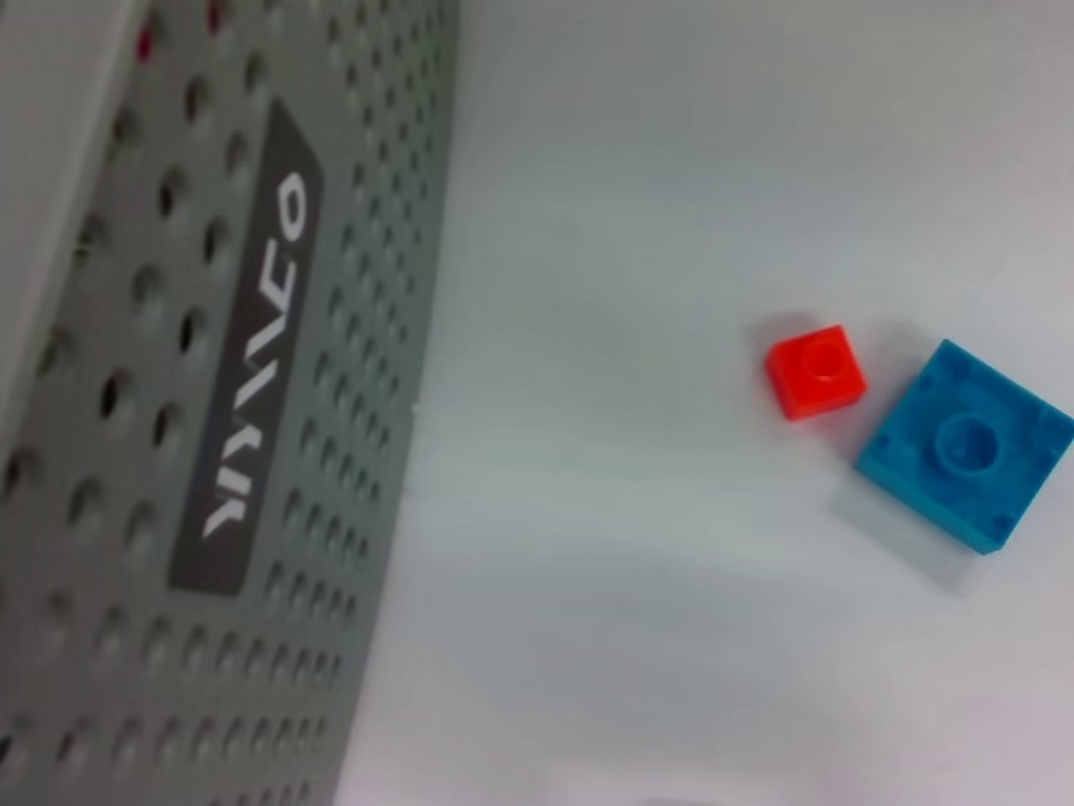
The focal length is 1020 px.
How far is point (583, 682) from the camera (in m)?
0.208
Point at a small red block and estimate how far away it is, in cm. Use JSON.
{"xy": [814, 370], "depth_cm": 21.4}
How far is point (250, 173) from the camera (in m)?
0.115
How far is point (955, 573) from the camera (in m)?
0.209
